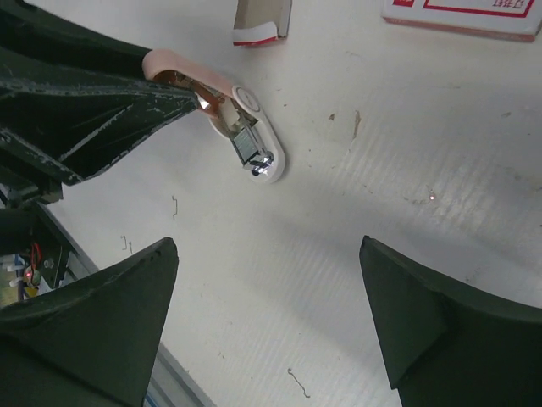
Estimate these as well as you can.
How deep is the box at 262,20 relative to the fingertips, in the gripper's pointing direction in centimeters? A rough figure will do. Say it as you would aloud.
Sixteen centimetres.
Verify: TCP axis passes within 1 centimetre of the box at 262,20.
No.
